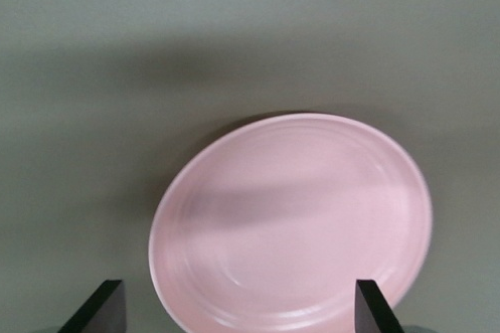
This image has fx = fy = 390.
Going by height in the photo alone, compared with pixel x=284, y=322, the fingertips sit higher.
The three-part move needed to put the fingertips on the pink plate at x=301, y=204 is 3.5 cm to the right, 0.7 cm up and 11.5 cm forward.
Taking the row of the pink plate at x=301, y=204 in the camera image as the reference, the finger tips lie below it.
